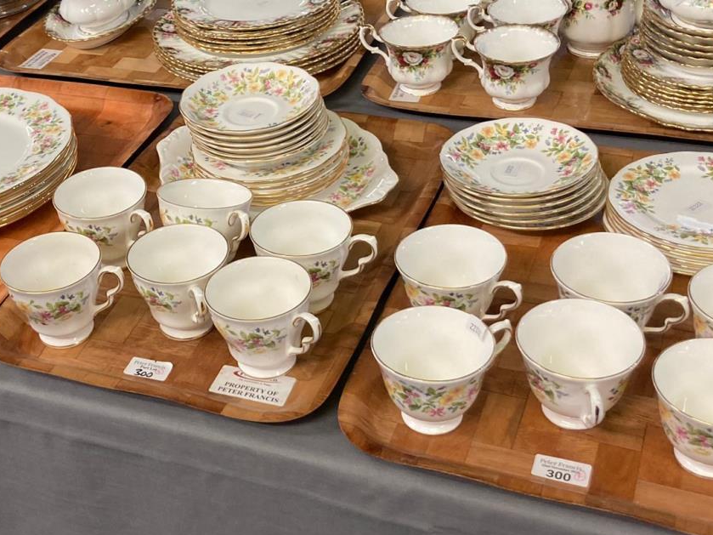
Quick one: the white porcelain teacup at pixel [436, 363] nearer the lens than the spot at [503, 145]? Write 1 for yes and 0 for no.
1
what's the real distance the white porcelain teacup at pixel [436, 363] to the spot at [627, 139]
approximately 40.3 centimetres
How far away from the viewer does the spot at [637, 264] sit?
approximately 105.8 centimetres
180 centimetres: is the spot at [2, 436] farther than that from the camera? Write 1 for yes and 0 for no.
0
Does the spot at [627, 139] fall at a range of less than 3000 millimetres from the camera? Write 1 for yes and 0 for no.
1
